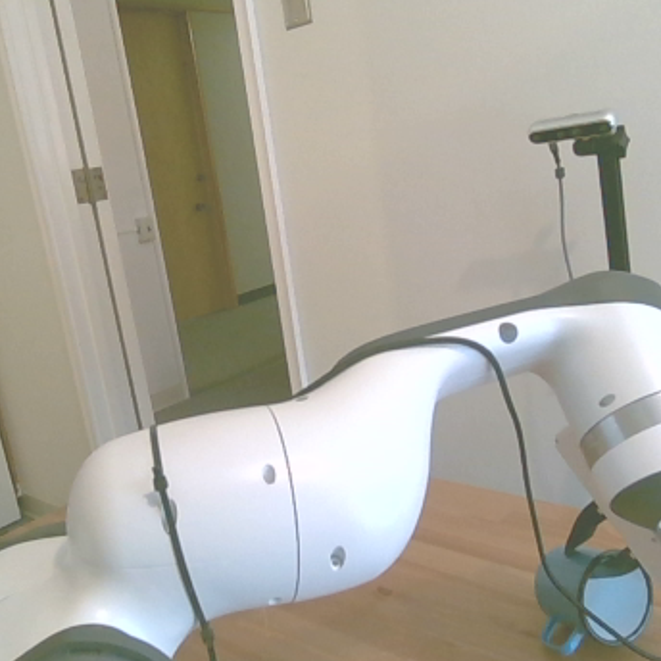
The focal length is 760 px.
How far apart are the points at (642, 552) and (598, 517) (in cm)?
5.5
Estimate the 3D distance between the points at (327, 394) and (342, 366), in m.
0.043
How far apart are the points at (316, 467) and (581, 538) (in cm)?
43.4
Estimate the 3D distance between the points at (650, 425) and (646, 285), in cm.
10.9
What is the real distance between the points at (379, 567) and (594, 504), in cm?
36.1
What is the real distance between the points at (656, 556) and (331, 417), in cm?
37.5
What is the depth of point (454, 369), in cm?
47.9
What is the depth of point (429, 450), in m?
0.425
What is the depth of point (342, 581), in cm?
39.0
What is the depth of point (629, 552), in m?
0.666
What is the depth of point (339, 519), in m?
0.376
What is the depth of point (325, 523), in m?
0.373
